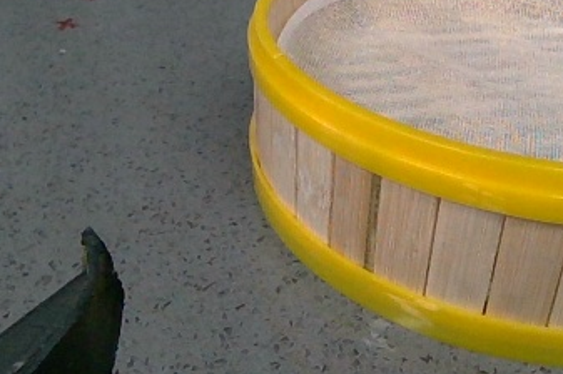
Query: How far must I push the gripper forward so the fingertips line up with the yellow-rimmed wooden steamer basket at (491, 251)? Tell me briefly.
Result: About 65 millimeters.
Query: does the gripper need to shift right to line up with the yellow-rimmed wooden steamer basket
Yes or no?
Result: Yes
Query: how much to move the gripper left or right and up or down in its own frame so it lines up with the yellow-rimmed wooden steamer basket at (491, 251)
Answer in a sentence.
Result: It's 34 millimeters to the right and 46 millimeters down in the gripper's frame.
